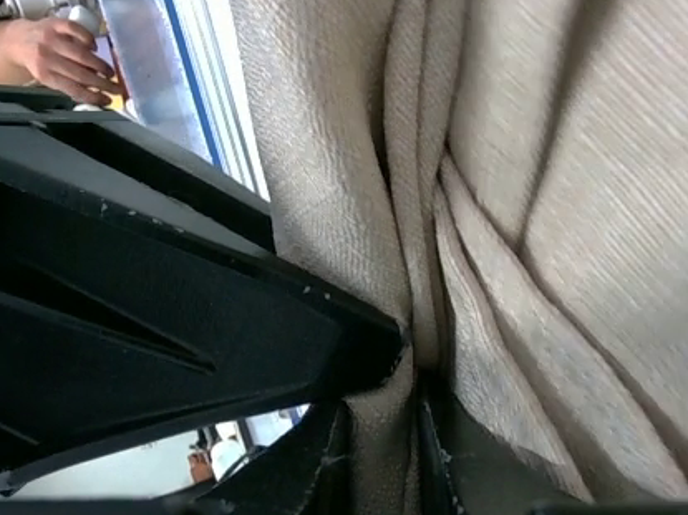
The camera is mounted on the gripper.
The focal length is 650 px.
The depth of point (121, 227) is eleven centimetres.
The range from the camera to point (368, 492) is twelve centimetres.
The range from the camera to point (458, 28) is ten centimetres.
